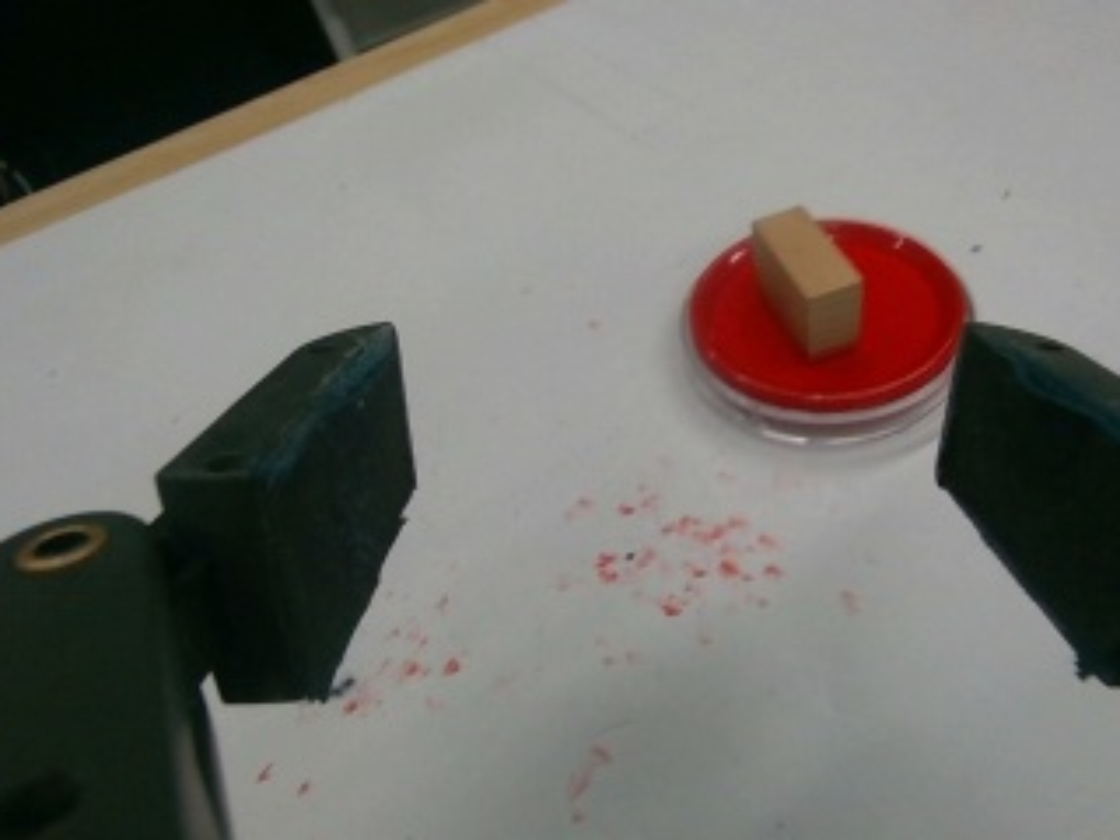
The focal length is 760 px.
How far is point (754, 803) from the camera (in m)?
0.15
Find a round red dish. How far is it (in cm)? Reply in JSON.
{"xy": [876, 376], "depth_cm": 19.4}
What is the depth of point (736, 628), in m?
0.17
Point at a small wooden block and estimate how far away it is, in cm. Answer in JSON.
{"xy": [810, 274], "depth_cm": 18.8}
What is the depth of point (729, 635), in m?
0.17
